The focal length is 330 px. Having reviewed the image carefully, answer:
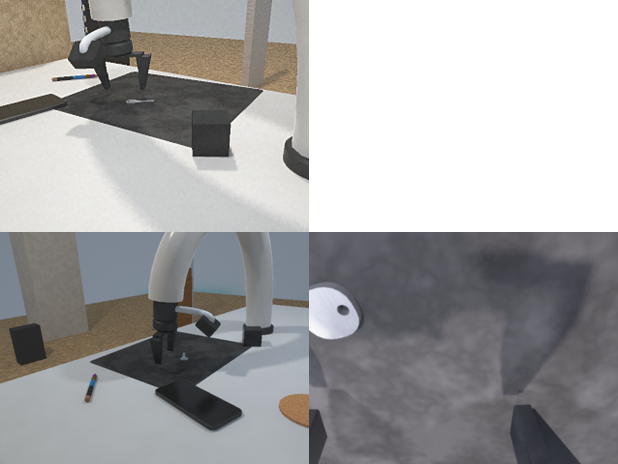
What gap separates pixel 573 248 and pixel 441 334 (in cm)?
4.9

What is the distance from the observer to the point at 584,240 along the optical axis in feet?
0.311

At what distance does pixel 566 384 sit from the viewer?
0.130 m

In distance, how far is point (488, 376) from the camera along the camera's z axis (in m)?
0.127

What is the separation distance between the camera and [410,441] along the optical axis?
0.153m

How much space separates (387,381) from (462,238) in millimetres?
63

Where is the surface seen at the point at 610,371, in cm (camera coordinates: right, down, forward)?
(5.4, 0.9, 12.6)

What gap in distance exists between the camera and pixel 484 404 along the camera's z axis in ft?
0.448

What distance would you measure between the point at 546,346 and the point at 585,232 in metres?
0.040

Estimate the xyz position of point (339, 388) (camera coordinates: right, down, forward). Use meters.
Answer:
(-0.050, 0.017, 0.131)

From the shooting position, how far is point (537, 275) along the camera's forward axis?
0.101 metres

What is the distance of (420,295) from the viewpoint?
105 millimetres

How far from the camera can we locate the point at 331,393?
5.20 inches

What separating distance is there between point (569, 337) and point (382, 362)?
0.067 m

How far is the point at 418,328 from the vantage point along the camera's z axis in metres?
0.112

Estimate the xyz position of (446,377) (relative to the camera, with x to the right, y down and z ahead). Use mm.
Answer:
(-7, 11, 127)
